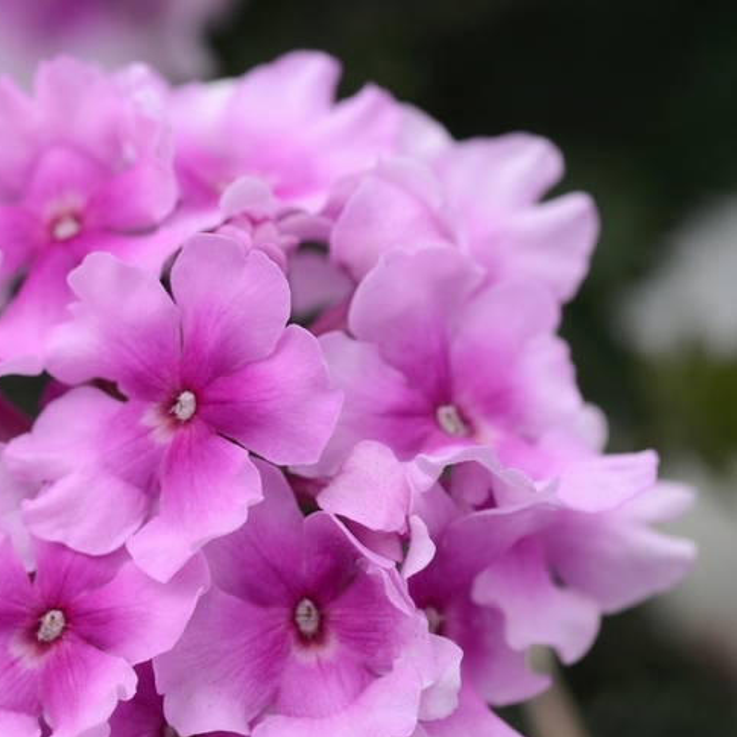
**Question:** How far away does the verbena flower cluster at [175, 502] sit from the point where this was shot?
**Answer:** 12.7 centimeters

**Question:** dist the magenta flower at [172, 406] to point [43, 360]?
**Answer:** 0.8 centimeters

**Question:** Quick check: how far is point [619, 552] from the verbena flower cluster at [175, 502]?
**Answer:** 3.1 centimeters

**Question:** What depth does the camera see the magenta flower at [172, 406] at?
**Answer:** 13.1 centimeters

